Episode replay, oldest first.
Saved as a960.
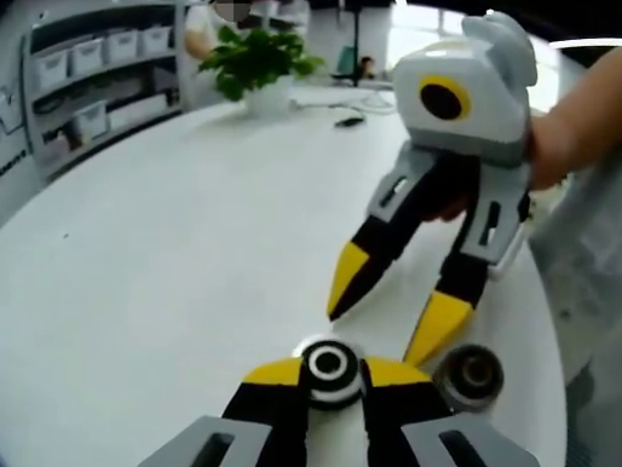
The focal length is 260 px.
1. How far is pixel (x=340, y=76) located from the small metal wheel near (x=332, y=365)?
2.035 m or so.
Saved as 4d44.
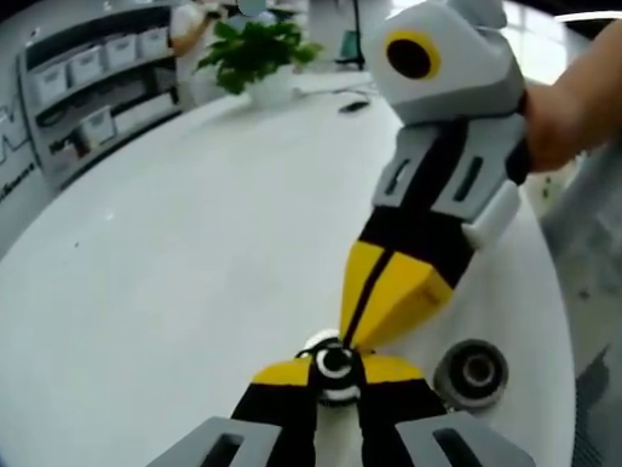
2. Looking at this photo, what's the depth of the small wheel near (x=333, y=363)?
I'd say 0.118 m.
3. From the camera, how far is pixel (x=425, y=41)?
Roughly 0.080 m from the viewpoint.
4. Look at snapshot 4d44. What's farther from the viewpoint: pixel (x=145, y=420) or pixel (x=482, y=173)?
Pixel (x=145, y=420) lies farther out.
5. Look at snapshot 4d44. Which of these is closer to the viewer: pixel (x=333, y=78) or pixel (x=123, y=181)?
Pixel (x=123, y=181) is nearer the lens.
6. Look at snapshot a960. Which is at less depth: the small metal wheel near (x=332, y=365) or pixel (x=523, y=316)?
Pretty sure it's the small metal wheel near (x=332, y=365).
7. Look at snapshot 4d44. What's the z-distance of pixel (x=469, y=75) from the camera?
About 0.079 m from the camera.
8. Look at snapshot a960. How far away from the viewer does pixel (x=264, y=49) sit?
The depth is 0.567 m.
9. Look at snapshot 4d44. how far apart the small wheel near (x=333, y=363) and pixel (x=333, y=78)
Roughly 1.424 m in a straight line.
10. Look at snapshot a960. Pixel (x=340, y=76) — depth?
It's about 1.698 m away.
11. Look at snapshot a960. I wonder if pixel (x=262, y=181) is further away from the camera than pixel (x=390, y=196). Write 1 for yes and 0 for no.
1
